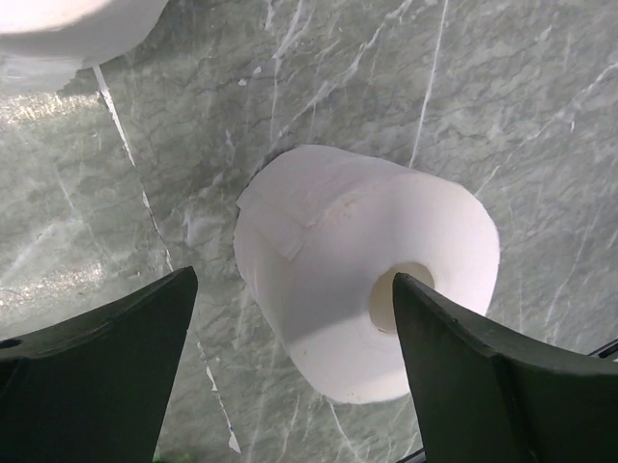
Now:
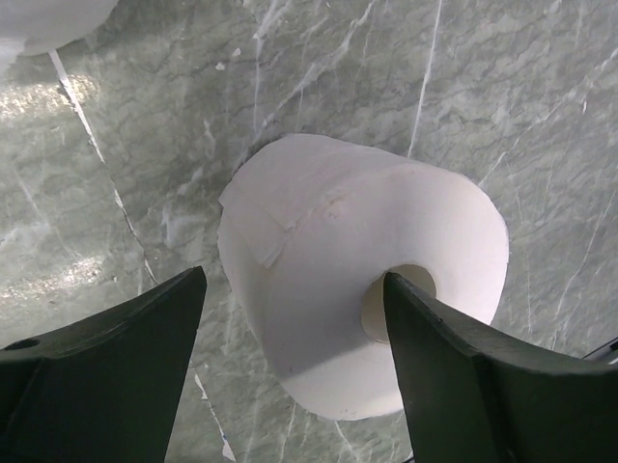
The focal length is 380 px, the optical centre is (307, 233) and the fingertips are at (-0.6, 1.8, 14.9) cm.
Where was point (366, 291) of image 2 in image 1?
[374, 285]
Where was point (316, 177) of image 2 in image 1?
[331, 182]
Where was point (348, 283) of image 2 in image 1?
[358, 277]
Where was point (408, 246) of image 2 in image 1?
[411, 246]
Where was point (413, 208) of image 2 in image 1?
[416, 212]
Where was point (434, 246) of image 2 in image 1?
[433, 248]
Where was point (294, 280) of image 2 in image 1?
[312, 272]
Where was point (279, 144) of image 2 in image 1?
[293, 153]
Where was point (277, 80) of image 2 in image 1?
[292, 96]
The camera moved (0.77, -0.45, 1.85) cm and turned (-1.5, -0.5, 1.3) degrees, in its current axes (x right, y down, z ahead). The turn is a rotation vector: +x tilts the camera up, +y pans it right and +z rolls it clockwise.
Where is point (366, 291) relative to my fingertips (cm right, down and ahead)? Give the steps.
In image 1: (374, 285)
Lens distortion: small
Corrected for the turn = (374, 285) rotated by (1.5, 0.5, -1.3) degrees = (378, 273)
Shift in y = 273 − 291 = -18 px
Pixels from centre = 273 − 233 = 40 px
Depth = (focal length × move down − pixels from centre × move ahead) ÷ shift = (380 × (-0.45) − 40 × 1.85) ÷ (-18) = (-171 − 74) ÷ (-18) = -245 ÷ (-18) = 13.6 cm
Right of the camera = (x − centre x) × depth ÷ focal length = (366 − 307) × 13.6 ÷ 380 = 2.1 cm
Down from the camera = (y − centre y) × depth ÷ focal length = (291 − 233) × 13.6 ÷ 380 = 2.1 cm
From the fingertips = (right, down, depth) − fingertips = (2.1, 2.1, 13.6) − (-0.6, 1.8, 14.9) = (2.7, 0.3, -1.3) cm
Between the fingers? maybe
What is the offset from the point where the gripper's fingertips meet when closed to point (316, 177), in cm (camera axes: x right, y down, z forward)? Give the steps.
In image 1: (331, 182)
Lens distortion: small
Corrected for the turn = (331, 182) rotated by (1.5, 0.5, -1.3) degrees = (333, 171)
Shift in x = 333 − 316 = 17 px
Pixels from centre = 333 − 307 = 26 px
Depth = (focal length × move right − pixels from centre × move ahead) ÷ shift = (380 × 0.77 − 26 × 1.85) ÷ 17 = (292.6 − 48.1) ÷ 17 = 244.5 ÷ 17 = 14.4 cm
Right of the camera = (x − centre x) × depth ÷ focal length = (316 − 307) × 14.4 ÷ 380 = 0.3 cm
Down from the camera = (y − centre y) × depth ÷ focal length = (177 − 233) × 14.4 ÷ 380 = -2.1 cm
From the fingertips = (right, down, depth) − fingertips = (0.3, -2.1, 14.4) − (-0.6, 1.8, 14.9) = (0.9, -3.9, -0.5) cm
Between the fingers? no
